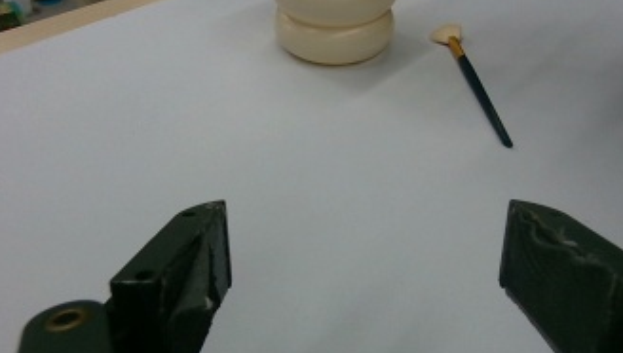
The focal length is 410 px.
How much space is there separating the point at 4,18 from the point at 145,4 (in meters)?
1.795

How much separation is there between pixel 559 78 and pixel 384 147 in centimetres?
17.7

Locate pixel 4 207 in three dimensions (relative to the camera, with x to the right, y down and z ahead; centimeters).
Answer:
(-17.4, 1.8, 24.2)

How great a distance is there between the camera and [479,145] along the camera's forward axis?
0.275 m

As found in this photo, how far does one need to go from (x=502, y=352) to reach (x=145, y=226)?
0.191 meters

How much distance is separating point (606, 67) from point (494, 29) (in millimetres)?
104

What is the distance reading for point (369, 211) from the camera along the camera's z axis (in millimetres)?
235

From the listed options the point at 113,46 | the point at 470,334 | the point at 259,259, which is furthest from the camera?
the point at 113,46

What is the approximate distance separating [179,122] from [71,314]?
9.53 inches

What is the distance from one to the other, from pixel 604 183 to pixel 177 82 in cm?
31.1

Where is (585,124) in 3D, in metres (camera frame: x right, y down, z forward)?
(0.200, -0.038, 0.290)

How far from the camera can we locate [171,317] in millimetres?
72

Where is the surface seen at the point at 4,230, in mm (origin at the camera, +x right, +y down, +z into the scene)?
(-166, 30, 231)

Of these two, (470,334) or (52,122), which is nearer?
(470,334)

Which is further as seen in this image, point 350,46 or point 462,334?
point 350,46

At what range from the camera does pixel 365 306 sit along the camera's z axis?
192 millimetres

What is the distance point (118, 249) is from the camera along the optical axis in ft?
0.719

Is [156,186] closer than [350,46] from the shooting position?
Yes

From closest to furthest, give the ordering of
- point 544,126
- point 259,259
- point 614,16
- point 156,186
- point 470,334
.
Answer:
point 470,334, point 259,259, point 156,186, point 544,126, point 614,16

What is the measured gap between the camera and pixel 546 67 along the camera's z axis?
34.5 cm

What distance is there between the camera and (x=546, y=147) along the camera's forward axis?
0.273 meters

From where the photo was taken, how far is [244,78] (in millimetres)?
335

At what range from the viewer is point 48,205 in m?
0.243
